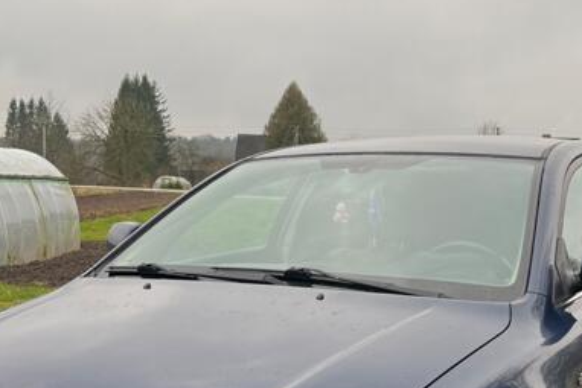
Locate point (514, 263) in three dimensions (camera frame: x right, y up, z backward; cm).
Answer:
(74, -23, -297)

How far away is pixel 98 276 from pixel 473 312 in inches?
59.0

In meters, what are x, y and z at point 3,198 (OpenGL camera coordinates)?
(-5.29, -0.10, -17.29)

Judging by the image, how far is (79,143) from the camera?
7685 cm

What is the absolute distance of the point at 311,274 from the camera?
9.98 ft

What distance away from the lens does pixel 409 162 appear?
3634 millimetres

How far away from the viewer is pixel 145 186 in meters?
71.6

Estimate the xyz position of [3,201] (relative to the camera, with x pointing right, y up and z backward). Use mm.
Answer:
(-5280, -152, -17237)

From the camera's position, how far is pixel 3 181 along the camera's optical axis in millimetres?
17607

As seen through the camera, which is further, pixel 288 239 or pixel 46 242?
pixel 46 242

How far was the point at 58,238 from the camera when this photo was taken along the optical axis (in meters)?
19.3

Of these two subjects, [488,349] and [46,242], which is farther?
[46,242]

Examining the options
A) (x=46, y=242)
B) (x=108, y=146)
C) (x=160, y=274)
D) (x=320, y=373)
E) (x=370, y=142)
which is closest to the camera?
(x=320, y=373)

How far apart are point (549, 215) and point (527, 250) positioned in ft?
0.67

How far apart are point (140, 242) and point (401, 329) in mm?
1532

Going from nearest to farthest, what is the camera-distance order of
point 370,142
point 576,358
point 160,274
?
1. point 576,358
2. point 160,274
3. point 370,142

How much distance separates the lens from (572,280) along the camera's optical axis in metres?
3.04

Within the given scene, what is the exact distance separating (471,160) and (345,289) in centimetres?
93

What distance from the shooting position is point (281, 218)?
155 inches

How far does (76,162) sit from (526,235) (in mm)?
72502

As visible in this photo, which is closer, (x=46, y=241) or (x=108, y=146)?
(x=46, y=241)

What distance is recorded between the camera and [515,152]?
356cm

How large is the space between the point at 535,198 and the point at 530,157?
330mm
